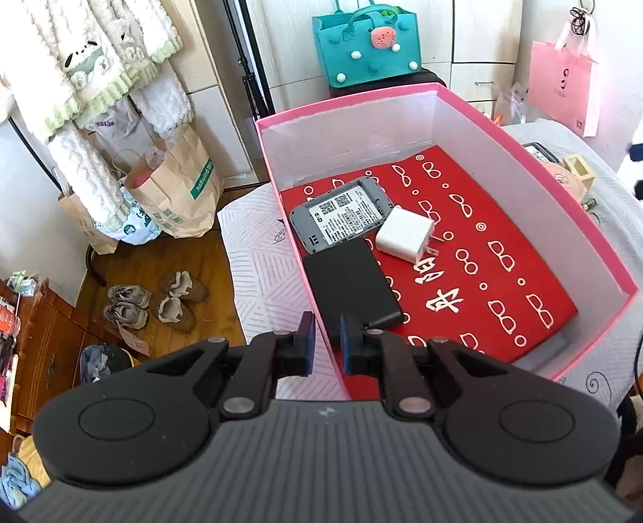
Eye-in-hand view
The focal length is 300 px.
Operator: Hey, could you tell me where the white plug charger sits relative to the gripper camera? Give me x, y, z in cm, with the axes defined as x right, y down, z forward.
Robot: (7.0, -1.4, 25.7)
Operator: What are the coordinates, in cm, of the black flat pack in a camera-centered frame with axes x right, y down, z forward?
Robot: (2.3, 3.0, 24.3)
